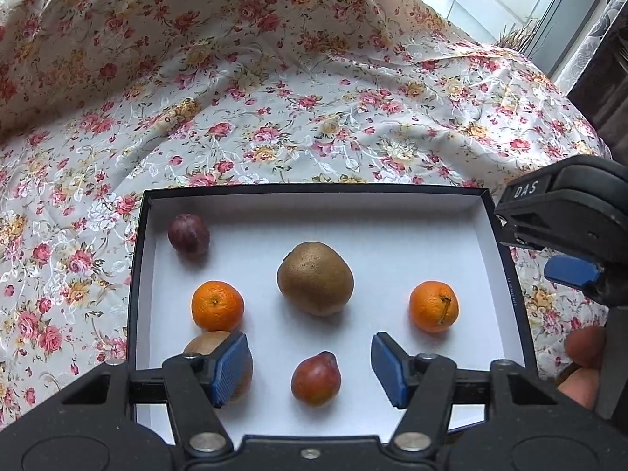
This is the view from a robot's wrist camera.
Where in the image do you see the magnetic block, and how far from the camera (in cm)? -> No magnetic block in view
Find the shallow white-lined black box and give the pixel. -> (486,234)
